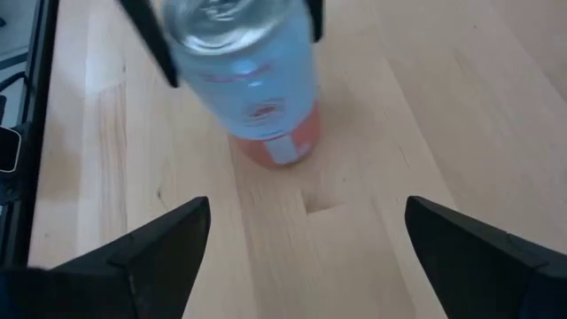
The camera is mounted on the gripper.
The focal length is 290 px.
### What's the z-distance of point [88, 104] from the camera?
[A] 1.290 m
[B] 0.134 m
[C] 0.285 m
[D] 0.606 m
C

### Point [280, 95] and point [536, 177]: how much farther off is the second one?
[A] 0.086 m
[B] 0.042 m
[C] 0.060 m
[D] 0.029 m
B

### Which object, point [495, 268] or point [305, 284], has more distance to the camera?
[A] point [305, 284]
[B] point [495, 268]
A

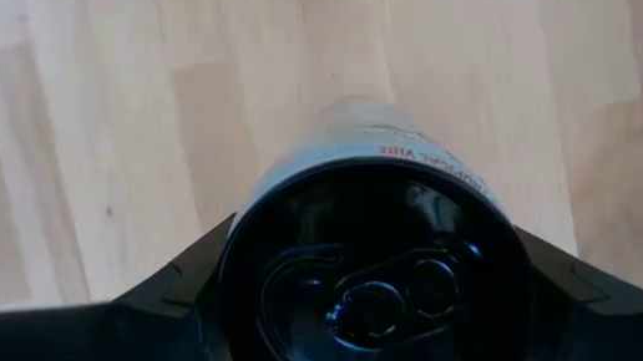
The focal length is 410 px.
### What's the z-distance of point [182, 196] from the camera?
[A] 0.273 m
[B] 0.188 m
A

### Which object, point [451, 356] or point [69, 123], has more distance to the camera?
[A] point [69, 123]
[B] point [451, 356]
A

